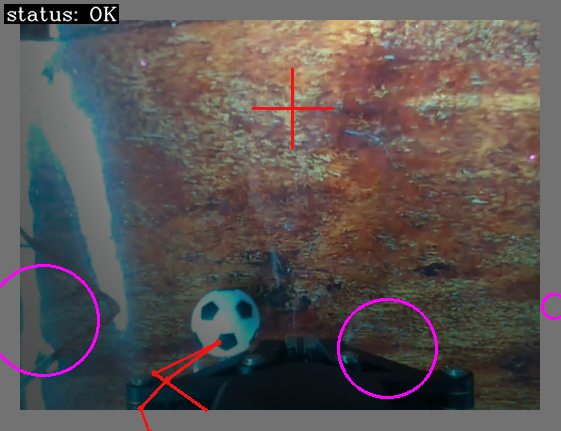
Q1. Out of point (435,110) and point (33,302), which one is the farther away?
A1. Looks like point (33,302).

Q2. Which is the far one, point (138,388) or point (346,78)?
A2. My answer is point (346,78).

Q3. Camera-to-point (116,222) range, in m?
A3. It's about 0.277 m away.

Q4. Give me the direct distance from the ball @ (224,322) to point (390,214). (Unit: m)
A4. It's about 0.102 m.

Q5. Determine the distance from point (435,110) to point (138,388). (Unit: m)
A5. About 0.194 m.

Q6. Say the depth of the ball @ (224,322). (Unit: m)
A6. It's roughly 0.245 m from the lens.

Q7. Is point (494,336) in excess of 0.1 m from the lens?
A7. yes

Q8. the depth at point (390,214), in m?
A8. About 0.257 m from the camera.

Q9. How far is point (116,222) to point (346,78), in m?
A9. Roughly 0.147 m in a straight line.

